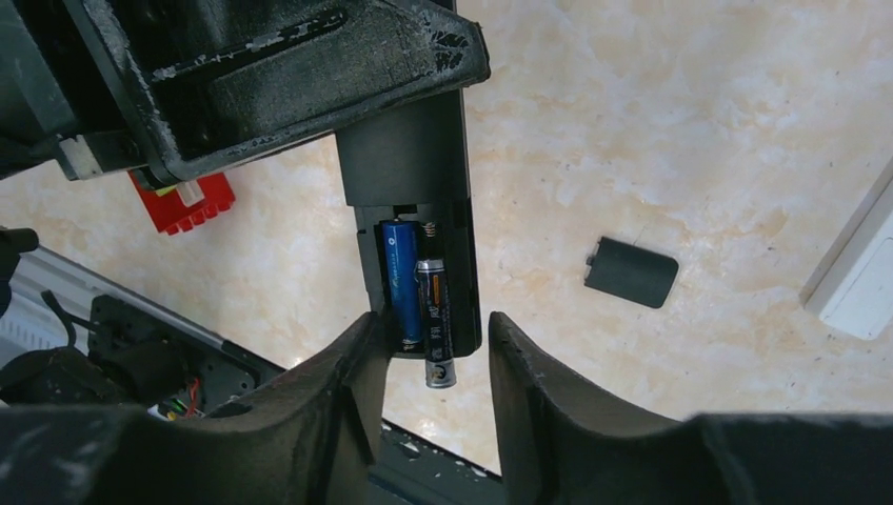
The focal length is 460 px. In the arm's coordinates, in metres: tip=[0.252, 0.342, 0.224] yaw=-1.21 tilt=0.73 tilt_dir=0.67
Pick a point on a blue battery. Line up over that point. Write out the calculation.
Blue battery: at (398, 230)
Where the gripper would land: (434, 318)
Offset right in the picture ≈ -0.009 m
Offset up in the picture ≈ 0.029 m
Picture right, in the arm's axes = (cos(yaw), sin(yaw)) = (cos(-1.21), sin(-1.21)) = (0.353, -0.936)
Picture up, in the arm's axes = (-sin(yaw), cos(yaw)) = (0.936, 0.353)
Move = offset right × picture right + offset up × picture up = -0.009 × (0.353, -0.936) + 0.029 × (0.936, 0.353) = (0.024, 0.019) m
New position = tip + move = (0.252, 0.342) + (0.024, 0.019) = (0.276, 0.361) m
Distance to move = √(0.024² + 0.019²) = 0.031 m
Already lined up (within 0.02 m)? 0.031 ≥ 0.02, so no
